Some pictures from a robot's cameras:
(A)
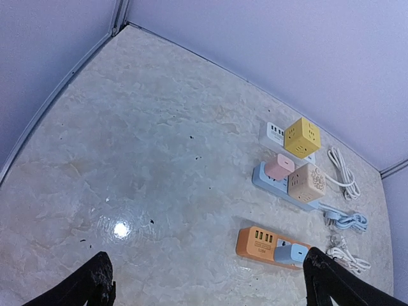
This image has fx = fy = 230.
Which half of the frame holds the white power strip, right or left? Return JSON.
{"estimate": "right"}
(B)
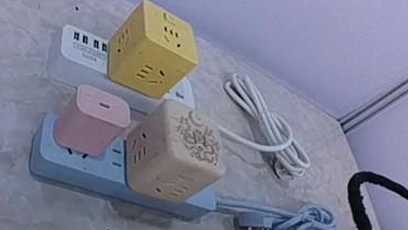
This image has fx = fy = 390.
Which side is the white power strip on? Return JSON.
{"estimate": "left"}
